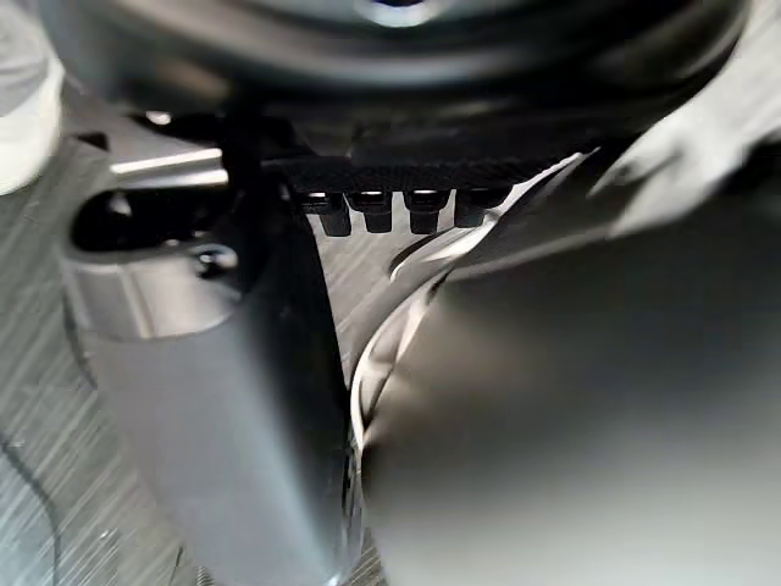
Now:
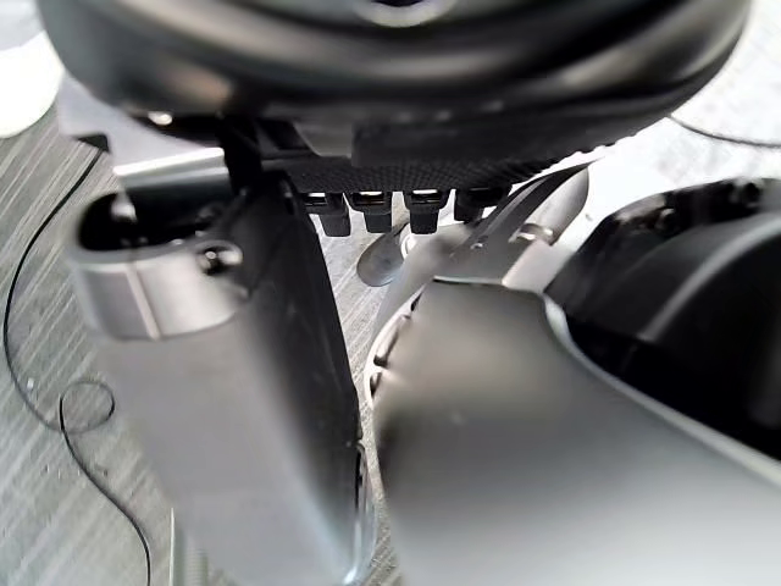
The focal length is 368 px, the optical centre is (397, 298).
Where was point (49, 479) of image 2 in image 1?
[104, 430]
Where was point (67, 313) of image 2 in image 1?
hidden
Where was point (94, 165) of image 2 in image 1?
hidden
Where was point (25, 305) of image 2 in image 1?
hidden
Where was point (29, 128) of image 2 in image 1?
hidden
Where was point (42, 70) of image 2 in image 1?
hidden
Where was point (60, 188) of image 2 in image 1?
hidden
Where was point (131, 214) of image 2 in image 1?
on the gripper
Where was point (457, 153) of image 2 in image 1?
on the gripper
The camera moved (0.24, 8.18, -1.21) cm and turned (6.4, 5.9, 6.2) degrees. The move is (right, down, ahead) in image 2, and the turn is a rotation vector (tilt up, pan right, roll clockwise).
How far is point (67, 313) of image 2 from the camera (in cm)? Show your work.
Match in image 1: hidden, so can't triangulate
Estimated depth ≈ 60.9 cm
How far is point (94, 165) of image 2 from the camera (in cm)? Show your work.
Match in image 1: hidden, so can't triangulate
Estimated depth ≈ 59.1 cm
